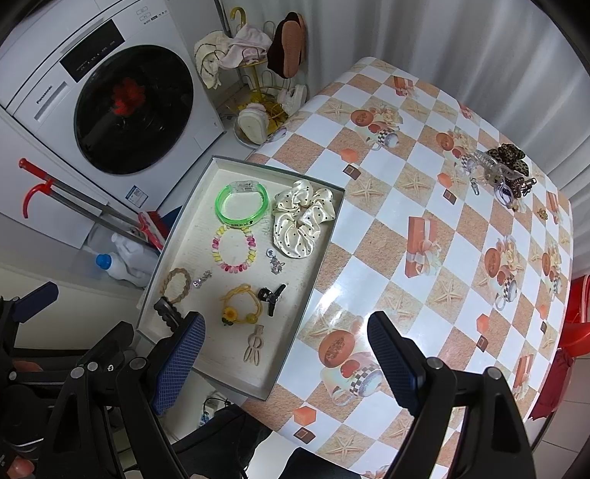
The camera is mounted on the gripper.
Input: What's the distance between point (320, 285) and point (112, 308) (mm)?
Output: roughly 748 mm
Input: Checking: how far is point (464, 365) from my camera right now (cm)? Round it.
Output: Looks like 25 cm.
